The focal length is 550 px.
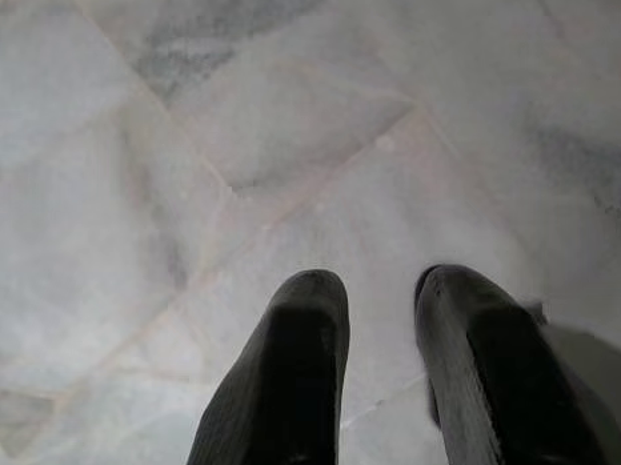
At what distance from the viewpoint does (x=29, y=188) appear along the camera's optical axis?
2.442ft

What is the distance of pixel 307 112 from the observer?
0.682m

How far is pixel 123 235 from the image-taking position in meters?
0.717

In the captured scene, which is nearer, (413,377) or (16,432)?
(413,377)

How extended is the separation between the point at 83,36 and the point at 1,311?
381 mm

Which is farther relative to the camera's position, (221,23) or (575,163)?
(221,23)

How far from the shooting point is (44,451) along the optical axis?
721mm

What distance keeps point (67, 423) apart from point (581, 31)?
2.657 ft

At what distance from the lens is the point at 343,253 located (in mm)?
665

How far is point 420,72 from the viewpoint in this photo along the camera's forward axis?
2.170ft

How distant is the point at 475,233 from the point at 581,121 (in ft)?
0.599

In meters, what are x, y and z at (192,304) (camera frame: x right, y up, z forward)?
(-0.148, -0.092, 0.694)

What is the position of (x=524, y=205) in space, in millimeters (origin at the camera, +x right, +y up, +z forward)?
(255, 32, 634)

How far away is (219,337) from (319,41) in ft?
1.281

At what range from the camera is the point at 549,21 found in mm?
640

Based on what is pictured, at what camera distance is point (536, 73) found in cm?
63.9

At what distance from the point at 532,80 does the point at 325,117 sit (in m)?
0.252

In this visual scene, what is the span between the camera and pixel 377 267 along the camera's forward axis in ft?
2.156

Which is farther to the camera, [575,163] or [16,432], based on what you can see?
[16,432]

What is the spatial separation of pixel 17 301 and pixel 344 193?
457 millimetres

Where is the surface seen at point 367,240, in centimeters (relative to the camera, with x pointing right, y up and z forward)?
(7.0, -1.0, 66.1)
